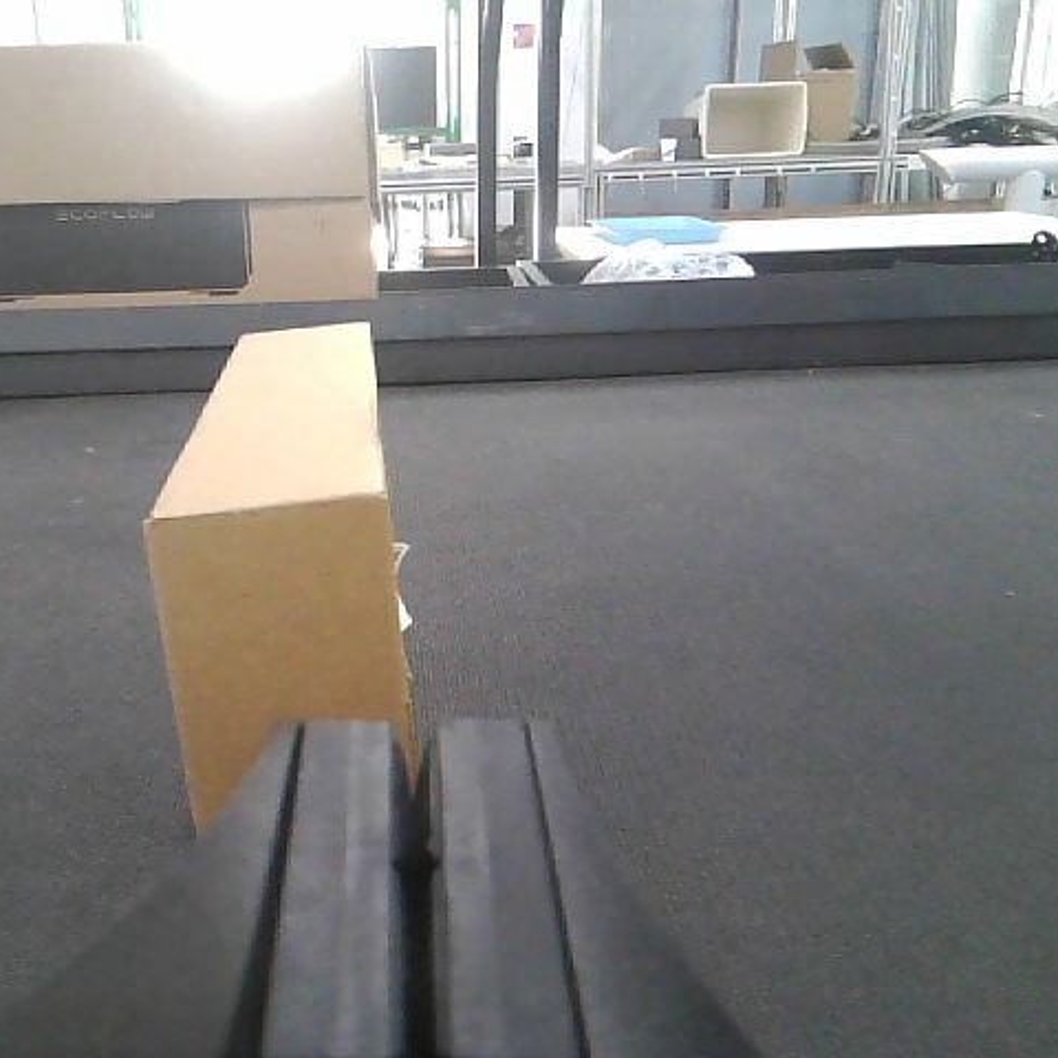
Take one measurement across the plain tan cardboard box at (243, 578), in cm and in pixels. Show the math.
Actual size: about 5.5 cm
Edges: (153, 589), (396, 560)
Size in pixels = sqrt((396 - 153)^2 + (589 - 560)^2) = 245 px
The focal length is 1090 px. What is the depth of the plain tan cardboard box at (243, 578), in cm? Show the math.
Distance from the camera = focal length * actual size / size in pixels = 1090 * 5.5 / 245 = 24.5 cm
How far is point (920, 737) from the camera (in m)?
0.411
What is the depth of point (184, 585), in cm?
24.5
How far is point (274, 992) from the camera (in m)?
0.076
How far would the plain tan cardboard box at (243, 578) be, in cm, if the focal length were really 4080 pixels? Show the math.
Distance from the camera = focal length * actual size / size in pixels = 4080 * 5.5 / 245 = 91.6 cm
